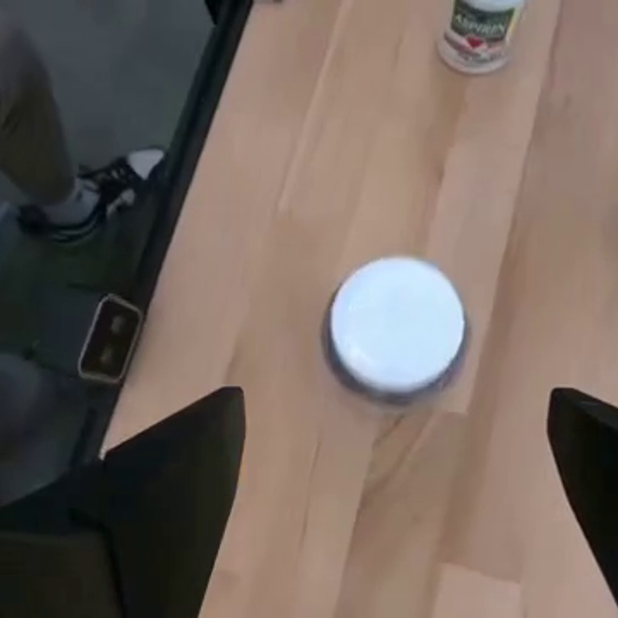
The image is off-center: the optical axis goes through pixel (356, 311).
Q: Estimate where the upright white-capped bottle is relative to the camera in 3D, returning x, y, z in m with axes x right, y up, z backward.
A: (0.016, -0.005, -0.204)
